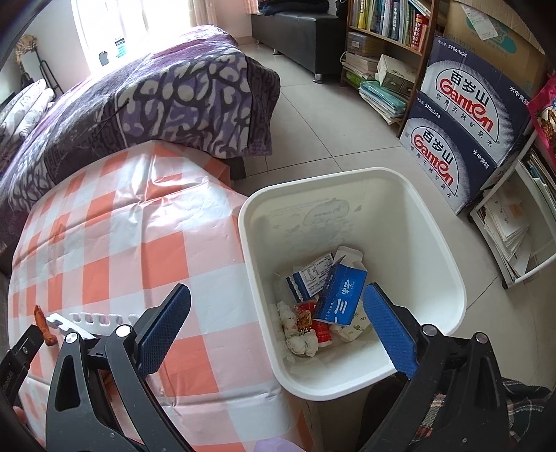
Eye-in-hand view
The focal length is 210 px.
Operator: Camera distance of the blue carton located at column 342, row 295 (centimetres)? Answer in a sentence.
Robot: In camera coordinates, the blue carton located at column 342, row 295 has a depth of 34.0 centimetres.
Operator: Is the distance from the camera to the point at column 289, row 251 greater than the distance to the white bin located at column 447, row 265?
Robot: yes
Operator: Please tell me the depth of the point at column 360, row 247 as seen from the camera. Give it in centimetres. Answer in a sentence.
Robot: In camera coordinates, the point at column 360, row 247 has a depth of 38.8 centimetres.
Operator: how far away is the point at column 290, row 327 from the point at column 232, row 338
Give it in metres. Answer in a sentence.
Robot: The segment joining the point at column 232, row 338 and the point at column 290, row 327 has a length of 0.229 metres.
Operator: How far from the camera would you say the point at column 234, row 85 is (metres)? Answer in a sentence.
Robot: The distance between the lens and the point at column 234, row 85 is 0.329 metres.
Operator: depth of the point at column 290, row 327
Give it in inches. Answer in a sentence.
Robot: The point at column 290, row 327 appears at a camera distance of 14.3 inches.
